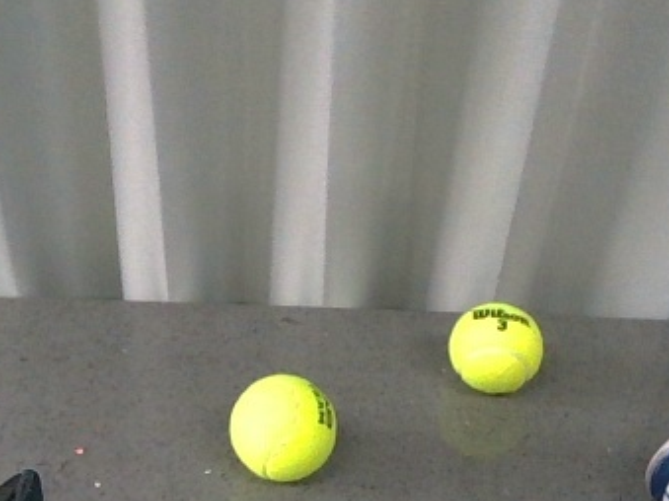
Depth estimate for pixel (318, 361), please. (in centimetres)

Approximately 62.6 cm.

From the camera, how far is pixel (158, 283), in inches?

It's about 26.9 in away.

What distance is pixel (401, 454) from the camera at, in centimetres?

The camera is 53.0 cm from pixel (401, 454).

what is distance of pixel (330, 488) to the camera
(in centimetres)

Somewhere near 49.2 cm.

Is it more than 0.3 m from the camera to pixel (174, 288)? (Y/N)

Y

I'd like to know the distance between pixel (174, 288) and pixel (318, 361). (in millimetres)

That's roughly 153 mm.

